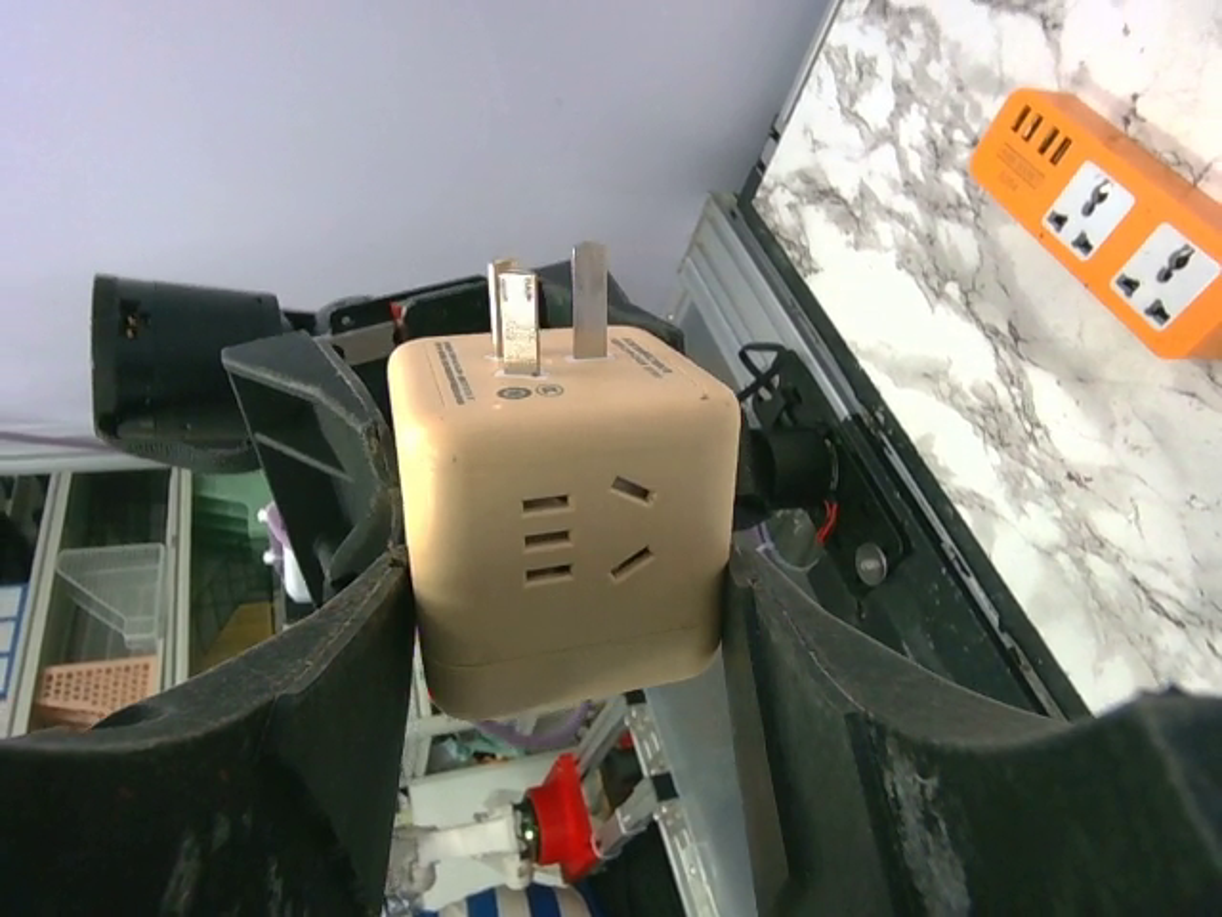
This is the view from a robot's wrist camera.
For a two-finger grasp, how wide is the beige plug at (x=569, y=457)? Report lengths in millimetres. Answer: 53
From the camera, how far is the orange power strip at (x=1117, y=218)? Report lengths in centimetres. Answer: 33.2
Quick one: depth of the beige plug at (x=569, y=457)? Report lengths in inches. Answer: 4.5
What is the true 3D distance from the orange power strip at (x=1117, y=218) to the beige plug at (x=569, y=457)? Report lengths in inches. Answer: 13.2
